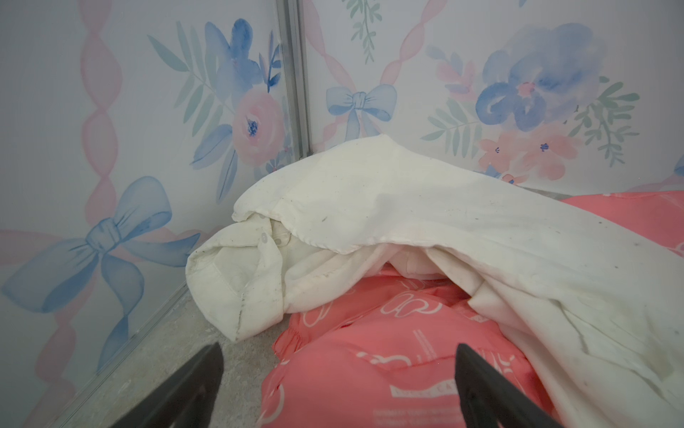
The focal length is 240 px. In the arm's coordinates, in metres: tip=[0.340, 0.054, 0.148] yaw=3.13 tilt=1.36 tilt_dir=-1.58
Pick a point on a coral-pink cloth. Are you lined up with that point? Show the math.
Coral-pink cloth: pixel (369, 352)
Going straight down, the gripper lands at: (335, 379)
Error right in the picture ≈ 0.017 m
Error up in the picture ≈ 0.014 m
Picture right, in the arm's axes = (cos(yaw), sin(yaw)) = (cos(3.13), sin(3.13)) = (-1.000, 0.012)
Picture up, in the arm's axes = (-sin(yaw), cos(yaw)) = (-0.012, -1.000)
Move = error right * picture right + error up * picture up = 0.017 * (-1.000, 0.012) + 0.014 * (-0.012, -1.000) = (-0.017, -0.014) m
Goal = tip + move = (0.340, 0.054) + (-0.017, -0.014) = (0.323, 0.040) m
Length of the move = sqrt((-0.017)^2 + (-0.014)^2) = 0.022 m
Lined up (within 0.02 m)? 0.022 >= 0.02, so no
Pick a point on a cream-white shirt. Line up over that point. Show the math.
Cream-white shirt: pixel (369, 207)
Going straight down, the gripper lands at: (335, 379)
Error right in the picture ≈ 0.042 m
Error up in the picture ≈ 0.188 m
Picture right, in the arm's axes = (cos(yaw), sin(yaw)) = (cos(3.13), sin(3.13)) = (-1.000, 0.012)
Picture up, in the arm's axes = (-sin(yaw), cos(yaw)) = (-0.012, -1.000)
Move = error right * picture right + error up * picture up = 0.042 * (-1.000, 0.012) + 0.188 * (-0.012, -1.000) = (-0.044, -0.187) m
Goal = tip + move = (0.340, 0.054) + (-0.044, -0.187) = (0.296, -0.133) m
Length of the move = sqrt((-0.044)^2 + (-0.187)^2) = 0.192 m
Already lined up (within 0.02 m)? 0.192 >= 0.02, so no
